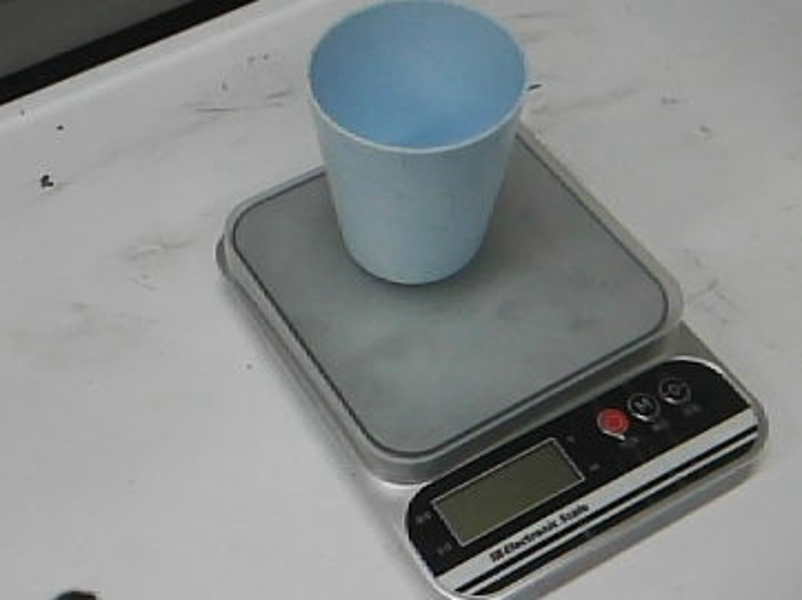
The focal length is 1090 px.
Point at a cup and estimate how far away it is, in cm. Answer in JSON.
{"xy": [416, 78], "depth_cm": 40.2}
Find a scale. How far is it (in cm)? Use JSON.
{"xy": [529, 412], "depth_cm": 40.1}
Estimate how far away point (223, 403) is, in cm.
44.4
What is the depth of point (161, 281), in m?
0.480
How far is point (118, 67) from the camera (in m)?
0.553
